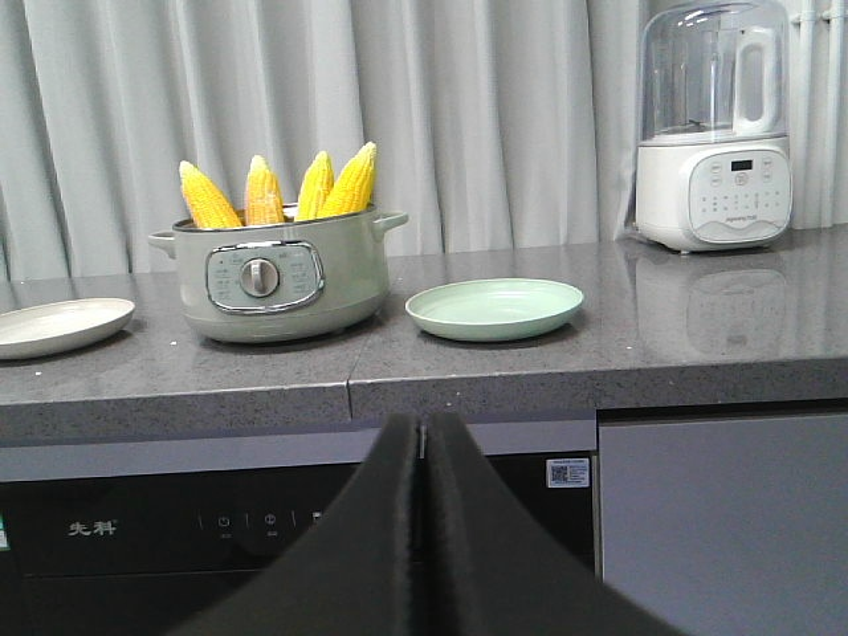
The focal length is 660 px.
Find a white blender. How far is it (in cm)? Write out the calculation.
Location: (714, 126)
Edges: (640, 127), (787, 127)
Size in the image = 787 - 640 = 147 px
Real size ≈ 23.2 cm
Depth = focal length · real size / size in the image = 660 · 23.2 / 147 = 104.2 cm
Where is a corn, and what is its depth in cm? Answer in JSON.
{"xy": [260, 195], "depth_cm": 85.5}
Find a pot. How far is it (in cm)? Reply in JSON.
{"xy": [272, 277], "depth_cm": 67.9}
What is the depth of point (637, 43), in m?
1.124
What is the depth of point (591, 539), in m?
0.655
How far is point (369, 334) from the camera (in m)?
0.753
